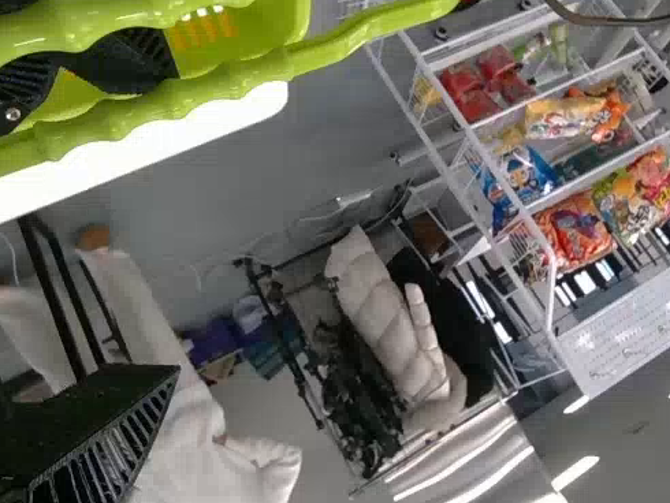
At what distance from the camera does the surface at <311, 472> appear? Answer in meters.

3.815 meters

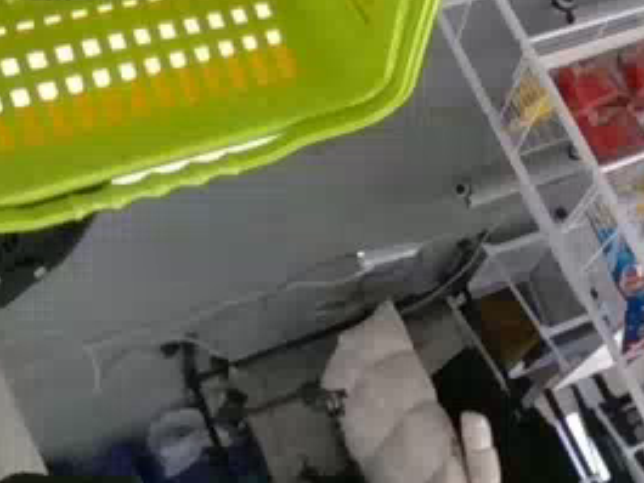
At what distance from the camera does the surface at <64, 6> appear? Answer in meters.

0.471 meters

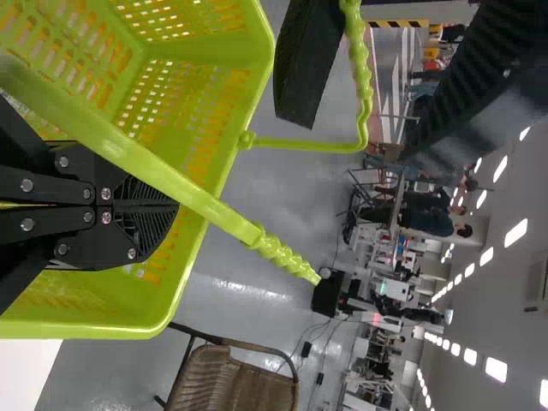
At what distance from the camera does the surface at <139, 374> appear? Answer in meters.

1.653 meters

